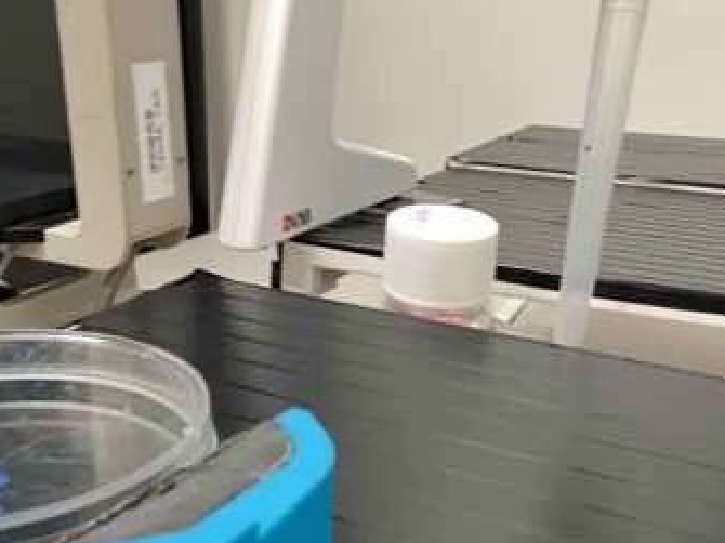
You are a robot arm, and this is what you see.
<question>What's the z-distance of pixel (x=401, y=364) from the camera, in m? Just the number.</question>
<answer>0.287</answer>
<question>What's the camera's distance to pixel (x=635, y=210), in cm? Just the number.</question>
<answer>56.8</answer>
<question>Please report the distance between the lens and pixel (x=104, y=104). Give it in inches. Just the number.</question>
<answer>14.6</answer>
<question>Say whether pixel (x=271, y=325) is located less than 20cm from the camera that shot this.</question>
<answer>No</answer>
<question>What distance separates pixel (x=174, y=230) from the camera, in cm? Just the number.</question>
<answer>42.4</answer>
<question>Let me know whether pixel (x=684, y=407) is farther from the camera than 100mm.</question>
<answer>Yes</answer>
